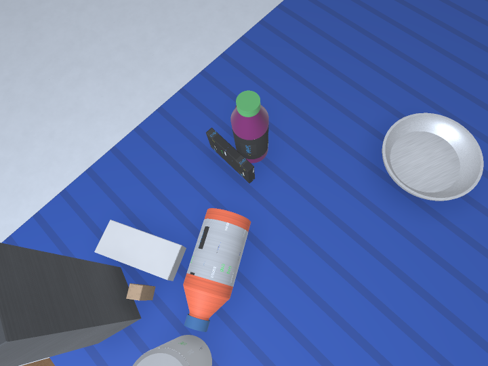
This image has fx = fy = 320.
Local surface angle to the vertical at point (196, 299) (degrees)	56
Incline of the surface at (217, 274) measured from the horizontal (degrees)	22
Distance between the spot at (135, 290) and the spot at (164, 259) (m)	0.053
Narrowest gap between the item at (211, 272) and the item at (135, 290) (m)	0.048
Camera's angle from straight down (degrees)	20
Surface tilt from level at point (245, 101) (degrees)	0
